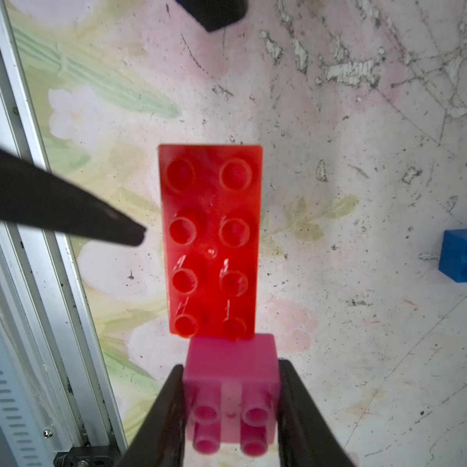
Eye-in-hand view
open gripper how much for the pink square lego brick located at (x=232, y=373)? Answer: 3.0 cm
How far from the camera would you say the pink square lego brick located at (x=232, y=373) is? Answer: 8.4 cm
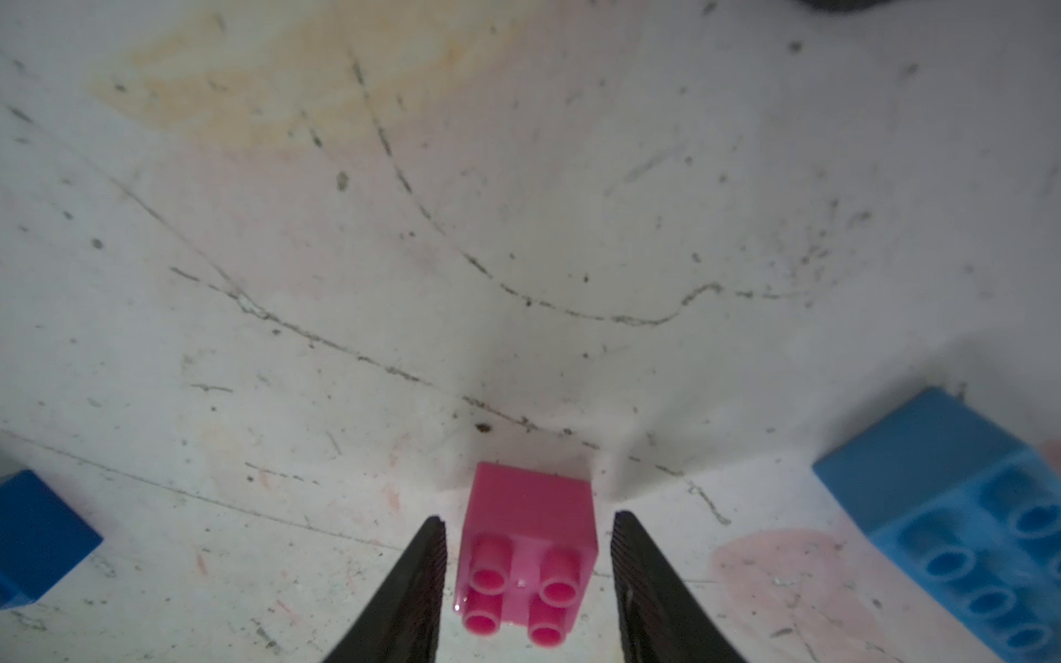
How far from the camera would you say the pink square lego brick is? Answer: 8.5 cm
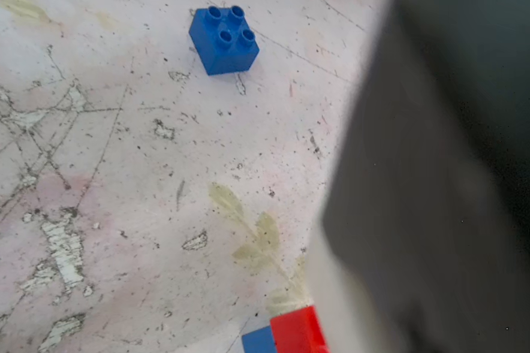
How far from the camera would you say the blue brick located at (x=222, y=36) is? Answer: 24.5 cm
